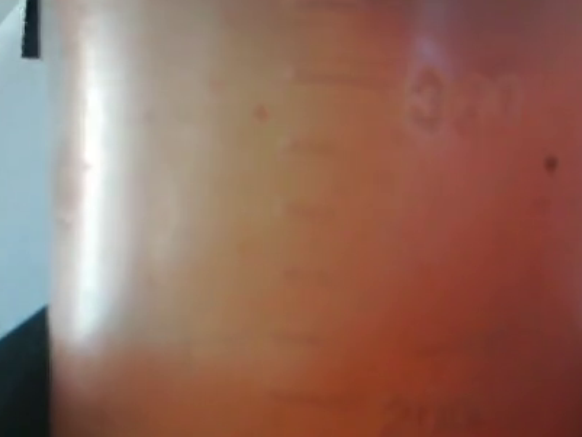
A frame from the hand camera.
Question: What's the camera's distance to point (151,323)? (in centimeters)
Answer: Approximately 7.8 cm.

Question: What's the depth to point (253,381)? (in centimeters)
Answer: Approximately 7.5 cm.

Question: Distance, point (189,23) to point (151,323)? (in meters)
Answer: Approximately 0.032 m.

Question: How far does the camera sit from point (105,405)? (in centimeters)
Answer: Approximately 8.3 cm.

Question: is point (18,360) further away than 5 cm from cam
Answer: Yep.

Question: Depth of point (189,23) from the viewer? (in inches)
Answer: Approximately 2.7 in.

